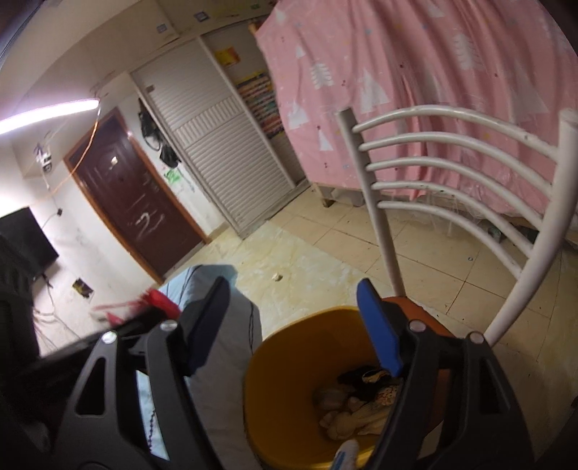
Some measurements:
(1) Tell me: the yellow bin @ (285, 365) or the spot at pixel (450, 136), which is nearer the camera? Use a full sentence.
Solution: Of the yellow bin @ (285, 365) and the spot at pixel (450, 136), the camera is closer to the spot at pixel (450, 136).
(2) Tell me: the spot at pixel (402, 80) or the spot at pixel (301, 203), which is nearer the camera? Use a full sentence.
Solution: Of the spot at pixel (402, 80) and the spot at pixel (301, 203), the camera is closer to the spot at pixel (402, 80).
(3) Tell me: the spot at pixel (440, 274) or the spot at pixel (307, 208), which is nearer the camera? Use a full sentence.
Solution: Of the spot at pixel (440, 274) and the spot at pixel (307, 208), the camera is closer to the spot at pixel (440, 274).
(4) Tell me: the spot at pixel (336, 396) or the spot at pixel (184, 163), which is nearer the camera? Use a full sentence.
Solution: Of the spot at pixel (336, 396) and the spot at pixel (184, 163), the camera is closer to the spot at pixel (336, 396).
(5) Using depth, how far is the spot at pixel (301, 203) from the yellow bin @ (285, 365) (mm)? Use a full sentence.
Solution: The segment joining the spot at pixel (301, 203) and the yellow bin @ (285, 365) has a length of 1895mm.
